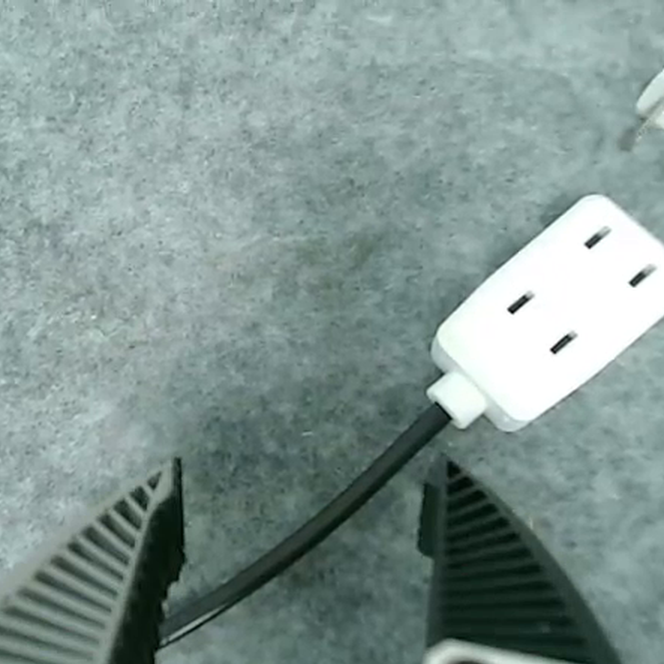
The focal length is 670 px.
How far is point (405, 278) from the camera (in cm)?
17.5
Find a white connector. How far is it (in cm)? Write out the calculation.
Pixel: (589, 285)
Edges: (445, 408), (649, 234)
Size in the image = √((649 - 445)² + (408 - 234)²) = 268 px
Actual size ≈ 5.6 cm
Distance from the camera = focal length × actual size / size in the image = 670 × 5.6 / 268 = 14.0 cm
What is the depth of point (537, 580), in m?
0.092
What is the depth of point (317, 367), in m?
0.172
